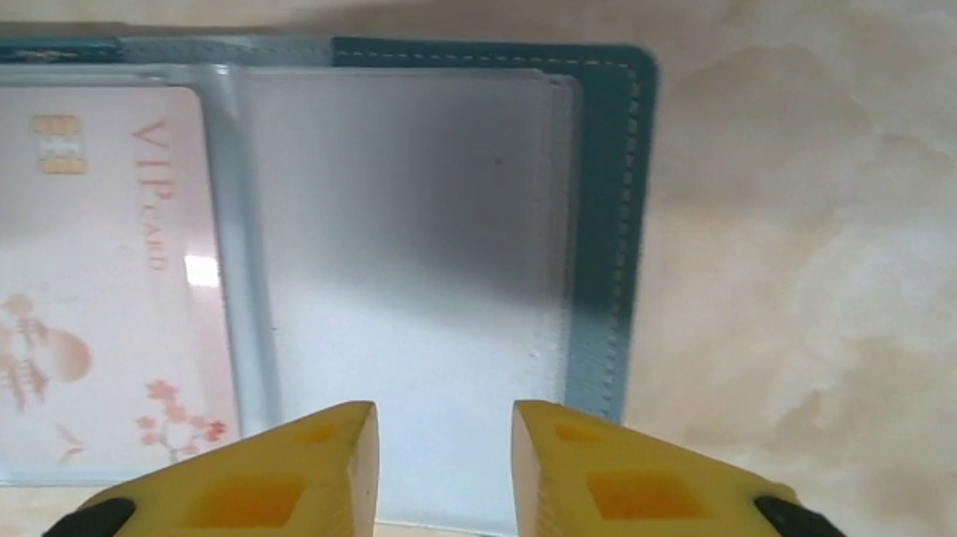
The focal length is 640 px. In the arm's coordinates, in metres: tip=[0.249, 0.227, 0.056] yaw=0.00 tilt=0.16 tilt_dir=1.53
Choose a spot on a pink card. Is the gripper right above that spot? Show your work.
Pink card: at (81, 266)
Spot straight below the gripper: (443, 285)
Error right in the picture ≈ -0.074 m
Error up in the picture ≈ 0.009 m
Picture right, in the arm's axes = (cos(yaw), sin(yaw)) = (cos(0.00), sin(0.00)) = (1.000, 0.000)
Picture up, in the arm's axes = (-sin(yaw), cos(yaw)) = (0.000, 1.000)
Move = error right * picture right + error up * picture up = -0.074 * (1.000, 0.000) + 0.009 * (0.000, 1.000) = (-0.074, 0.009) m
Goal = tip + move = (0.249, 0.227) + (-0.074, 0.009) = (0.175, 0.236) m
Length of the move = sqrt((-0.074)^2 + 0.009^2) = 0.075 m
Lined up (within 0.02 m)? 0.075 >= 0.02, so no
